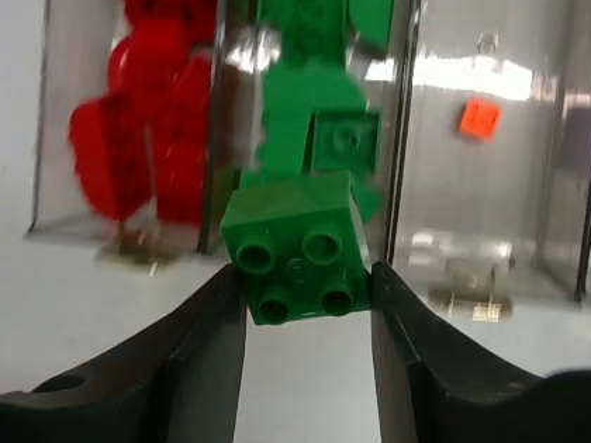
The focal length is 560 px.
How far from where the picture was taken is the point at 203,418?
0.094 meters

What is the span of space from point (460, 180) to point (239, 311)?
0.598 ft

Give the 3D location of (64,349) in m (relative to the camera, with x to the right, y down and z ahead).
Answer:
(-0.132, 0.073, 0.327)

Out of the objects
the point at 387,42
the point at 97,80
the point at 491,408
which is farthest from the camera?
the point at 97,80

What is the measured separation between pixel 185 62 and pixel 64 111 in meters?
0.088

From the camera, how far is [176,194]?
27.7 cm

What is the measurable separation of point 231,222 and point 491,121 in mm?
174

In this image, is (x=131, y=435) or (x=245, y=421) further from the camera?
(x=245, y=421)

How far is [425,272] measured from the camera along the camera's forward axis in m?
0.289

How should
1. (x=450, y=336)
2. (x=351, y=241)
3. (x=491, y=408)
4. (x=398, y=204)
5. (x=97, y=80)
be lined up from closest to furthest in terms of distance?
(x=491, y=408)
(x=450, y=336)
(x=351, y=241)
(x=398, y=204)
(x=97, y=80)

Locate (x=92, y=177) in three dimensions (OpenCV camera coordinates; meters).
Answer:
(-0.097, -0.021, 0.270)

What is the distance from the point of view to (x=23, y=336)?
1.083ft

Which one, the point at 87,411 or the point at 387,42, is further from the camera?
the point at 387,42

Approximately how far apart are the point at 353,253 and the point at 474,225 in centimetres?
16.7

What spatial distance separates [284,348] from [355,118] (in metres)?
0.131

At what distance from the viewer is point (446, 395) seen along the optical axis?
0.062m

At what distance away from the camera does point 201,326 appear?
100mm

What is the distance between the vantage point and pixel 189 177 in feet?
0.885

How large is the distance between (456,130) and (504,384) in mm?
226

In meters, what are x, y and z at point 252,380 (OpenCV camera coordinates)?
(-0.023, 0.088, 0.311)

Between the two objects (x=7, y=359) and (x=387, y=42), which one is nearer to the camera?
(x=387, y=42)

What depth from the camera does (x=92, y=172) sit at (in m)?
0.268

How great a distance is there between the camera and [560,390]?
0.034 metres
